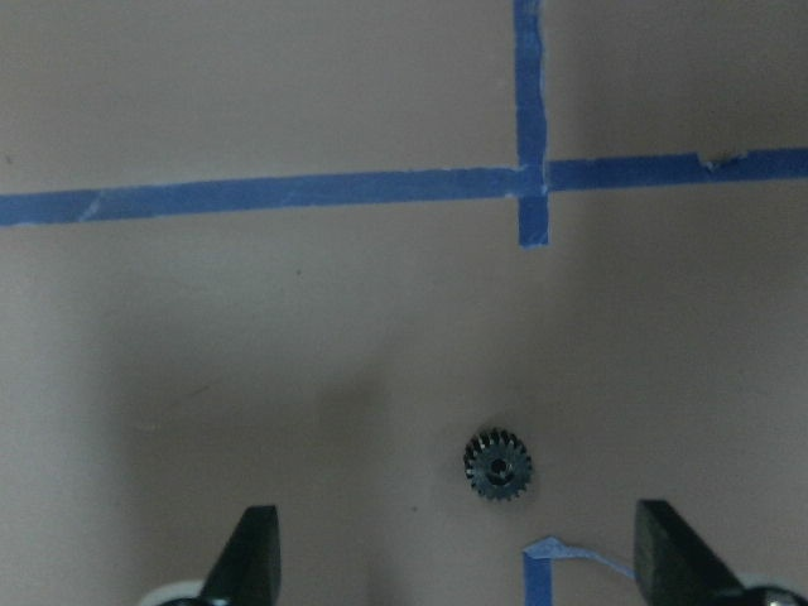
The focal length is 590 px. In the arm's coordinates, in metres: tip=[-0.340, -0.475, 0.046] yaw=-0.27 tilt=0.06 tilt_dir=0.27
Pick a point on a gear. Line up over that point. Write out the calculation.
Gear: at (498, 461)
Where the gripper would land: (438, 465)
Offset right in the image: about 0.019 m
Offset up in the image: about 0.002 m
Image right, in the arm's axes = (cos(yaw), sin(yaw)) = (cos(-0.27), sin(-0.27)) = (0.964, -0.267)
Image up, in the arm's axes = (-sin(yaw), cos(yaw)) = (0.267, 0.964)
Move = offset right * image right + offset up * image up = 0.019 * (0.964, -0.267) + 0.002 * (0.267, 0.964) = (0.019, -0.003) m
Target = tip + move = (-0.340, -0.475) + (0.019, -0.003) = (-0.321, -0.478) m
Length of the move = sqrt(0.019^2 + (-0.003)^2) = 0.019 m
Lined up already (within 0.02 m)? 0.019 < 0.02, so yes
